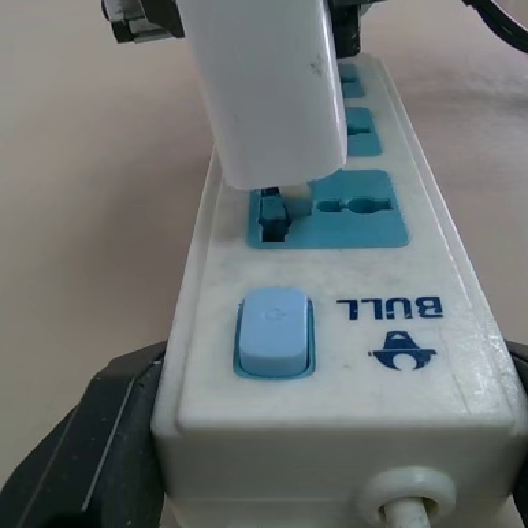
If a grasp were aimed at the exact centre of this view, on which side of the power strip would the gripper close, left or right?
left

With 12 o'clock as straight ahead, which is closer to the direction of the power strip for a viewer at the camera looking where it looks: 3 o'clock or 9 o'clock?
3 o'clock

